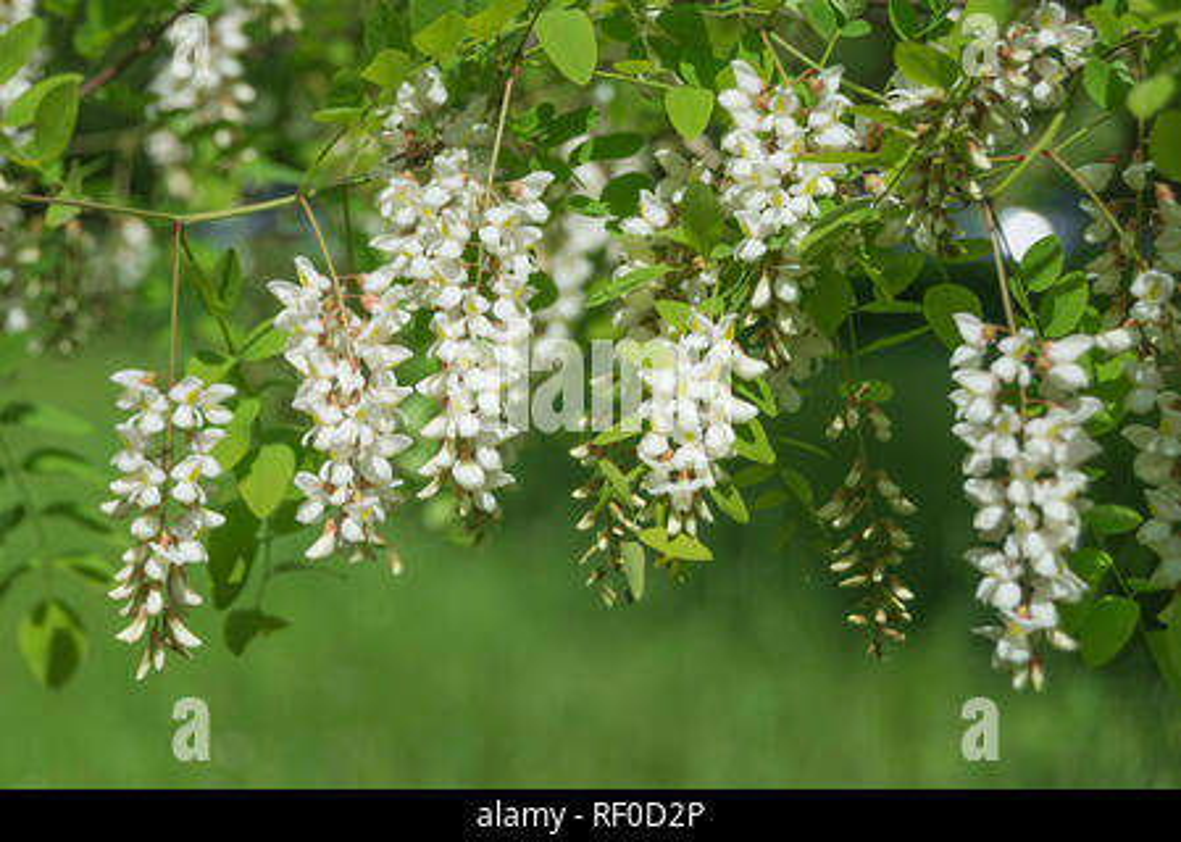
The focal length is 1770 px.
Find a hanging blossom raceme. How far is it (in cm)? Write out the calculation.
Location: (464, 290)
Edges: (432, 69), (490, 511)
Size in the image = sqrt((490 - 432)^2 + (511 - 69)^2) = 446 px
Actual size ≈ 15.7 cm
Distance from the camera = focal length * actual size / size in the image = 1770 * 15.7 / 446 = 62.3 cm
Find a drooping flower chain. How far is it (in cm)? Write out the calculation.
Location: (1024, 480)
Edges: (1019, 330), (1035, 685)
Size in the image = sqrt((1035 - 1019)^2 + (685 - 330)^2) = 355 px
Actual size ≈ 11.4 cm
Distance from the camera = focal length * actual size / size in the image = 1770 * 11.4 / 355 = 56.8 cm
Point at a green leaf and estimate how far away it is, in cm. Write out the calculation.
Location: (232, 553)
Edges: (222, 609), (240, 501)
Size in the image = sqrt((240 - 222)^2 + (609 - 501)^2) = 109 px
Actual size ≈ 4.2 cm
Distance from the camera = focal length * actual size / size in the image = 1770 * 4.2 / 109 = 68.2 cm
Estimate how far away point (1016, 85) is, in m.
0.601
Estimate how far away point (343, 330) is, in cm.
62.5
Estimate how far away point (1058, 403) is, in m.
0.570
